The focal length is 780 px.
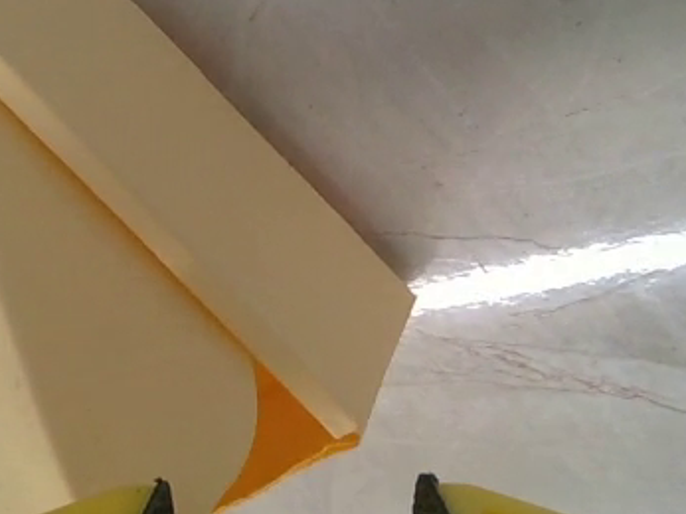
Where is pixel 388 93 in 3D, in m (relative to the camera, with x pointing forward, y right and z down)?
(0.151, 0.009, -0.032)

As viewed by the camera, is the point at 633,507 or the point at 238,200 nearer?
the point at 238,200

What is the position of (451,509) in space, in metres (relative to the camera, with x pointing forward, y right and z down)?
(0.081, 0.011, 0.026)

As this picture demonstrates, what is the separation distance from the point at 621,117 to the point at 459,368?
66mm

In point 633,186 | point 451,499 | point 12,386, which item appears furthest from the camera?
point 633,186

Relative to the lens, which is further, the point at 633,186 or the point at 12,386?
the point at 633,186

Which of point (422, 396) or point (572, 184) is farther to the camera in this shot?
point (422, 396)

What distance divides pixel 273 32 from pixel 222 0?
0.012 meters

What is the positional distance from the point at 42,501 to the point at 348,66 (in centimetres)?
9.6

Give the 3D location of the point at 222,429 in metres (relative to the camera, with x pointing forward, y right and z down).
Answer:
(0.138, -0.022, 0.031)

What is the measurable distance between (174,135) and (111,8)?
2.8cm

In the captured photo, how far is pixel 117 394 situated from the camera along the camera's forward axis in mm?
129

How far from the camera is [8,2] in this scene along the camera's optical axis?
12.8 centimetres

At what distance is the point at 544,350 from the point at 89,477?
0.314ft

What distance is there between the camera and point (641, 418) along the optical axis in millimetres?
169

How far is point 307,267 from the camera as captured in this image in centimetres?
15.1

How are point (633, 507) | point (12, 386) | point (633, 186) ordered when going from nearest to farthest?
1. point (12, 386)
2. point (633, 186)
3. point (633, 507)

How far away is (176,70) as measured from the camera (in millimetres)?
150

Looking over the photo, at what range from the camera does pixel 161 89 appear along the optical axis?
145 millimetres

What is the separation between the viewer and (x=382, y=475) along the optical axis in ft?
0.657

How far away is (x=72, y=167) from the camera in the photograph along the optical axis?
0.426 feet

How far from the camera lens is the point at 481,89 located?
0.478 ft

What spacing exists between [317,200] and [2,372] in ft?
0.226
